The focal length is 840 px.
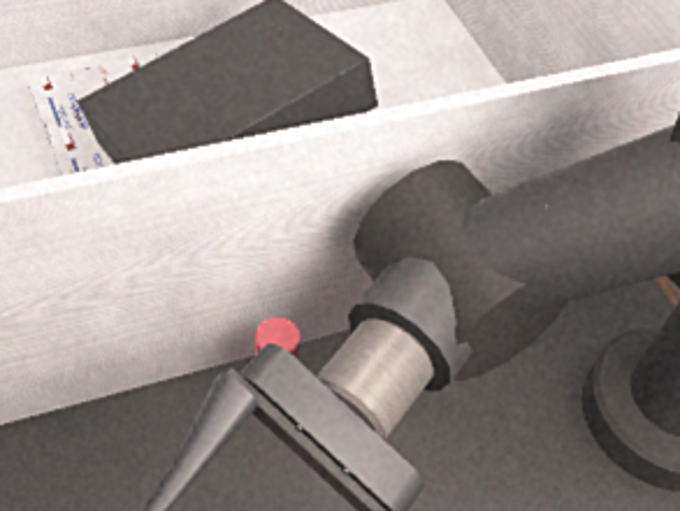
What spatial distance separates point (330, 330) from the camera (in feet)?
2.178

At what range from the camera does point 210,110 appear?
66.4 cm

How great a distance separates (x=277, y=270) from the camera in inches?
22.70

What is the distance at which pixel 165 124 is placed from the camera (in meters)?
0.662

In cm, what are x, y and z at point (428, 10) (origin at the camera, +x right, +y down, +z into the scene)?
(9.7, -27.0, 94.3)

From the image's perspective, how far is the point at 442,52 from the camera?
35.38 inches

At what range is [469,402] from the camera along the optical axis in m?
0.639

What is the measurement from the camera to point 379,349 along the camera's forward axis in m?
0.464

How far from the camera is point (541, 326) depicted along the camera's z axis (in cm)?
52.9

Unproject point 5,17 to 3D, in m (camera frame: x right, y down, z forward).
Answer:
(-0.314, -0.223, 0.789)
